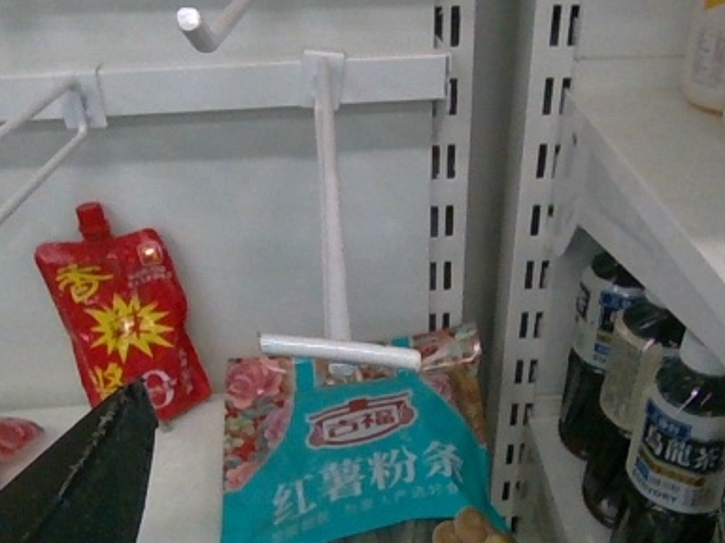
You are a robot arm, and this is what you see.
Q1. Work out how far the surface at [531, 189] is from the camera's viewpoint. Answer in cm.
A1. 55.5

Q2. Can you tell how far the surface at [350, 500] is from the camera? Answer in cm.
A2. 46.4

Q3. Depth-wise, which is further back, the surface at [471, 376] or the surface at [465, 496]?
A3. surface at [471, 376]

